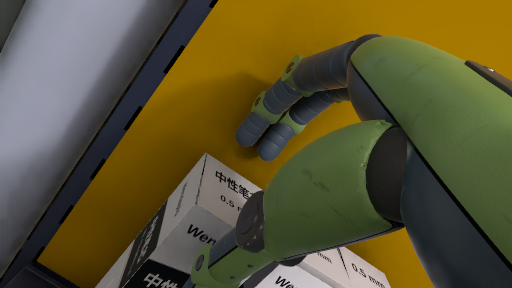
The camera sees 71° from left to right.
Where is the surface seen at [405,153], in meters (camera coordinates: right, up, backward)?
(0.032, -0.002, -0.076)

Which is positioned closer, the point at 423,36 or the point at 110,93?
the point at 423,36

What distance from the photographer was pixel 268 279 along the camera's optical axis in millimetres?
184

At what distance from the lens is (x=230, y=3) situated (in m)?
0.21

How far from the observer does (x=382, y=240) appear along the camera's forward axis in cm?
25.7

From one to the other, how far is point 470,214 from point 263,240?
0.07 m

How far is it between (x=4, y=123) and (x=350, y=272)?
1.055 ft

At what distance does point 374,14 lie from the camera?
20.4cm

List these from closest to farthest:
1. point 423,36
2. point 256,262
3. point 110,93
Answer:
1. point 256,262
2. point 423,36
3. point 110,93

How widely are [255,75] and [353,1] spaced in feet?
0.23

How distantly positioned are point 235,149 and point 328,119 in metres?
0.06

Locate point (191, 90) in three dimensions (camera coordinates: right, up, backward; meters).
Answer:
(-0.041, 0.034, -0.227)

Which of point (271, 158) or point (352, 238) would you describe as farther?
point (271, 158)

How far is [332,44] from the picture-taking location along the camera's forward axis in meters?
0.21

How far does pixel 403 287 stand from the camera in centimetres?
27.1

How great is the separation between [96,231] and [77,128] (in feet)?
0.40

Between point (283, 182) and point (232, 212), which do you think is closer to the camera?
point (283, 182)

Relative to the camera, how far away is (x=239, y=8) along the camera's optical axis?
0.21 m

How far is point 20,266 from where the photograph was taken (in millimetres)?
294

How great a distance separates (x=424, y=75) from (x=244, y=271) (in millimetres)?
91

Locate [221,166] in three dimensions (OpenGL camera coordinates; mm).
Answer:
(-20, -13, -207)

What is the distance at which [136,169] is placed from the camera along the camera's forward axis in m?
0.25

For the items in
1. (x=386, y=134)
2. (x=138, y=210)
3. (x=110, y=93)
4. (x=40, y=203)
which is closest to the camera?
(x=386, y=134)
